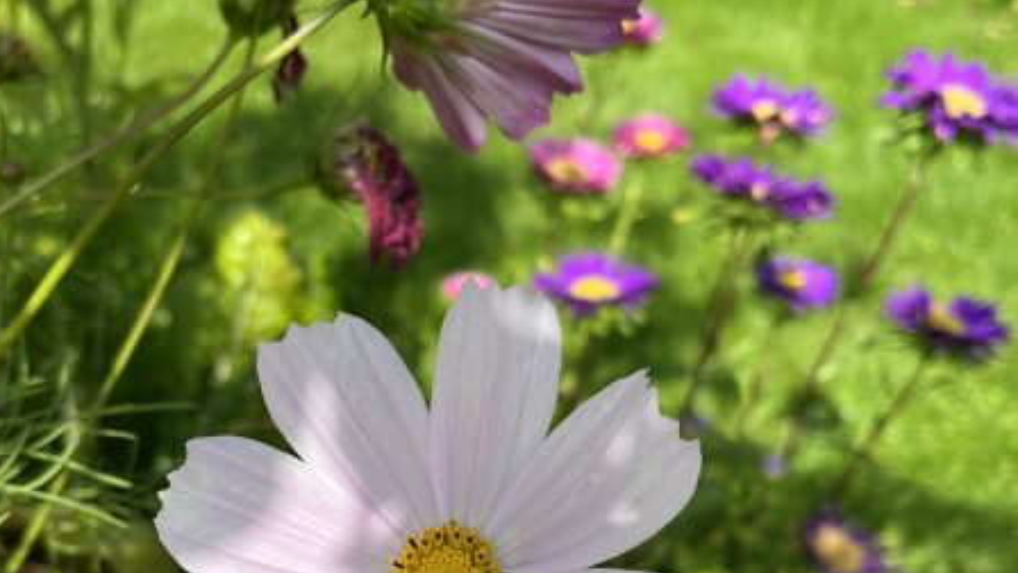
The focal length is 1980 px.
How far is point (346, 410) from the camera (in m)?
0.28
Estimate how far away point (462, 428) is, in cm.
28.2
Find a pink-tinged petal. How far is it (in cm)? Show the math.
Position in the image: (491, 396)
Edges: (466, 521), (512, 289)
Apparent size = sqrt((512 - 466)^2 + (521 - 289)^2) = 237 px
Physical size: about 3.3 cm
Depth = focal length * physical size / apparent size = 1980 * 3.3 / 237 = 27.6 cm
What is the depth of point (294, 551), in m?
0.28
